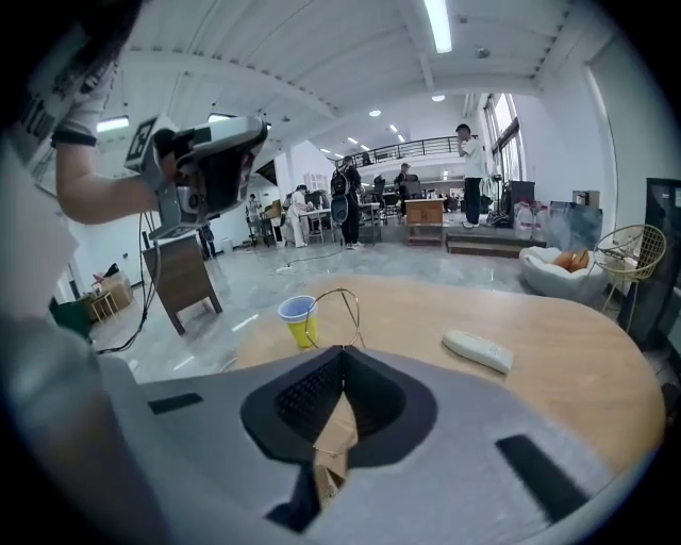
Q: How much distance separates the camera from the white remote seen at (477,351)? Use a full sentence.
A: From where the picture was taken, the white remote seen at (477,351) is about 0.19 m away.
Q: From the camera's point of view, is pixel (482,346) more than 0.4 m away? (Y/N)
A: N
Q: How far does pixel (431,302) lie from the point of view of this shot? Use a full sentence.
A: The range from the camera to pixel (431,302) is 0.37 m.
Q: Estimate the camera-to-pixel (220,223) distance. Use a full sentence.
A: The range from the camera to pixel (220,223) is 4.75 m.
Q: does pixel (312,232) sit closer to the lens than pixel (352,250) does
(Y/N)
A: N
